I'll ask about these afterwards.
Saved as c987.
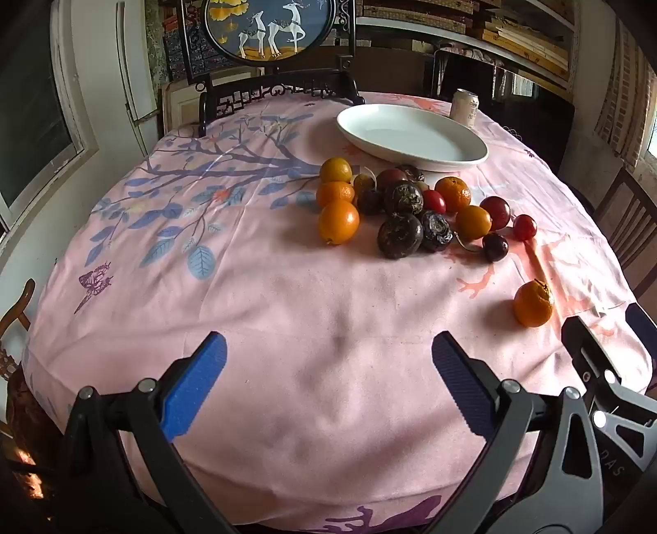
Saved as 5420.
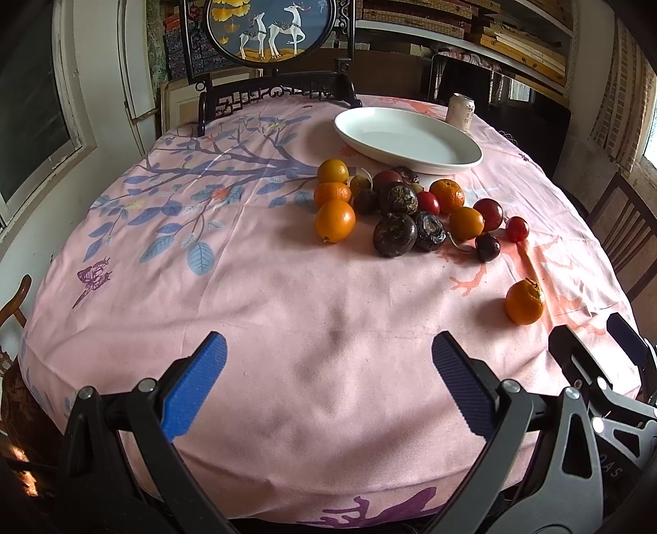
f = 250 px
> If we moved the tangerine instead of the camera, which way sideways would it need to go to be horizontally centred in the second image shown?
left
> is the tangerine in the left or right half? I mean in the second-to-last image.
right
